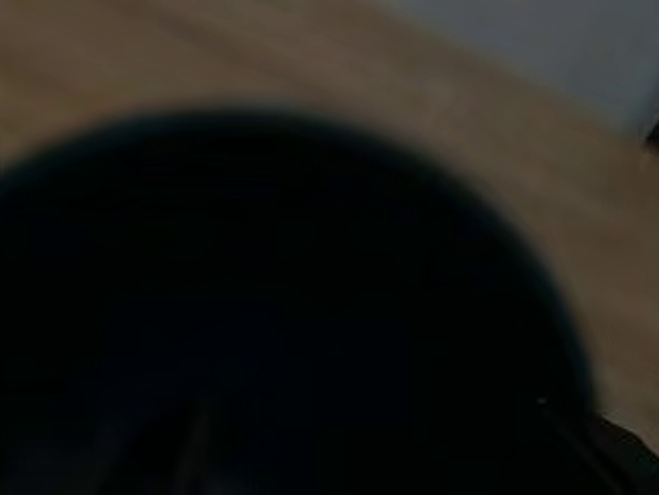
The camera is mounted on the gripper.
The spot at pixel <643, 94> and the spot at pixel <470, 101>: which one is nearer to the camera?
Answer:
spot at pixel <470, 101>
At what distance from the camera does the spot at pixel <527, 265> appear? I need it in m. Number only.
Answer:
0.094
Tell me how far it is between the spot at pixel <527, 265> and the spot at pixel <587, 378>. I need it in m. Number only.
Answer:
0.014
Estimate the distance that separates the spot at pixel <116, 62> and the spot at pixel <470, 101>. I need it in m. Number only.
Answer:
0.178
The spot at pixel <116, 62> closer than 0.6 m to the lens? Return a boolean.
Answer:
true
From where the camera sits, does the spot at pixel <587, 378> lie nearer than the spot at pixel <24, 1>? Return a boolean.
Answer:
true
